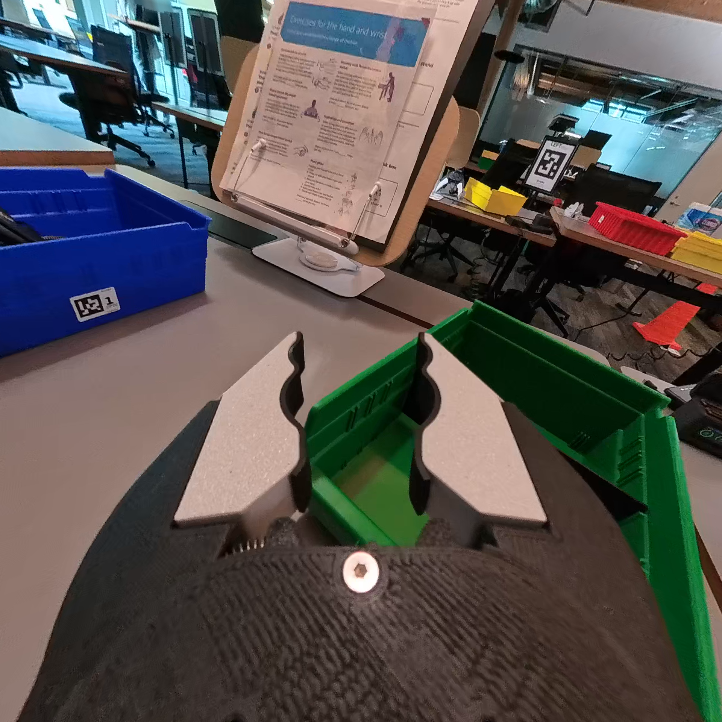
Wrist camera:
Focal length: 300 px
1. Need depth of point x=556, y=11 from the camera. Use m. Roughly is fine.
4.88 metres
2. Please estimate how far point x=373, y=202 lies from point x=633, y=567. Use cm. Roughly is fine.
45 centimetres
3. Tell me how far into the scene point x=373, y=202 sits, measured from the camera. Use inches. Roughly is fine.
16 inches
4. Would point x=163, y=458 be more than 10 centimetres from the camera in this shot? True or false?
false
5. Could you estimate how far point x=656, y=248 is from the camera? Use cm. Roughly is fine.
135 centimetres
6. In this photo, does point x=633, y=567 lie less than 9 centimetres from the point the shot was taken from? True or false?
true
